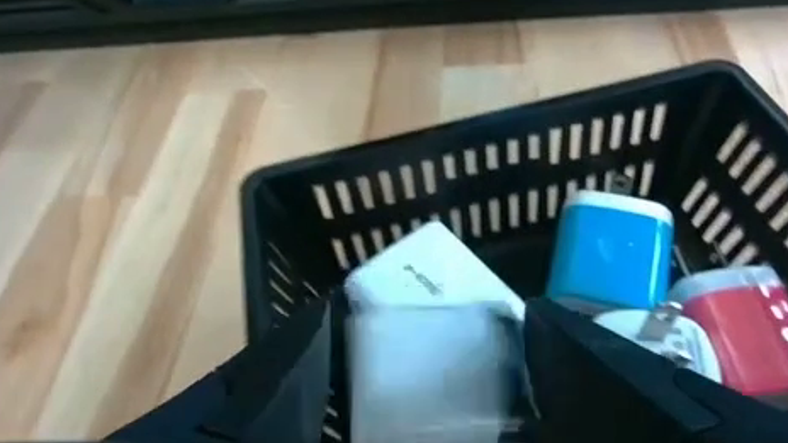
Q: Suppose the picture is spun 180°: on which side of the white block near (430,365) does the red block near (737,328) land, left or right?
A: left
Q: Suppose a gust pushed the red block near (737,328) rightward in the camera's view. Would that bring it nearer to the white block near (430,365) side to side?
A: no
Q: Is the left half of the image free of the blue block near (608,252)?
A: yes
